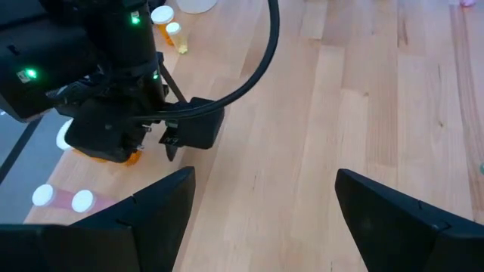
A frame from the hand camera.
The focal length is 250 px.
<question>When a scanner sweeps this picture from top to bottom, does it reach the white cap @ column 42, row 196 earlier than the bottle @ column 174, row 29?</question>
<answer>no</answer>
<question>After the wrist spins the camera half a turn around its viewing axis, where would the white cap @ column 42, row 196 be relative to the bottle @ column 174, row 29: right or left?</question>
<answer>right</answer>
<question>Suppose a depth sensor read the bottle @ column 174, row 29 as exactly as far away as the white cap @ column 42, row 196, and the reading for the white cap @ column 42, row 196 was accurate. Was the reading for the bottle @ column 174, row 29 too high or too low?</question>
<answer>too low</answer>
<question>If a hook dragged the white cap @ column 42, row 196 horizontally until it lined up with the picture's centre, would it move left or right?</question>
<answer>right</answer>
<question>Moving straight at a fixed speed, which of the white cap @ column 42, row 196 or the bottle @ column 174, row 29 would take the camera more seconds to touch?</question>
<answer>the bottle</answer>
